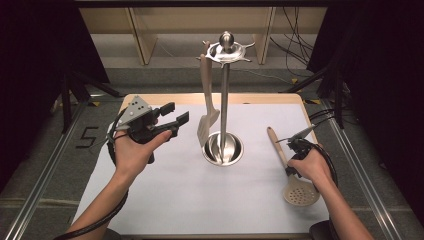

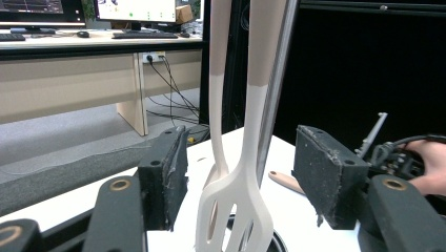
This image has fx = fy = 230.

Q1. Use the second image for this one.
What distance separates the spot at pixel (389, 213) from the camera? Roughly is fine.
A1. approx. 6 cm

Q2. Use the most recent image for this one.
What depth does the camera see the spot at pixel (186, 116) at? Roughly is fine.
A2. approx. 214 cm

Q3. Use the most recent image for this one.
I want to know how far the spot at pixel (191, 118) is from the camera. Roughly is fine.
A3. approx. 212 cm

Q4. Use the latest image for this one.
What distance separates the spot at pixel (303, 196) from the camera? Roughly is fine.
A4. approx. 46 cm

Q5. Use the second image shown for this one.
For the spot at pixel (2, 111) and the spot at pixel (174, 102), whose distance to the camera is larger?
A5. the spot at pixel (174, 102)

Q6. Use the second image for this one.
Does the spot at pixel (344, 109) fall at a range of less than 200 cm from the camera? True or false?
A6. true

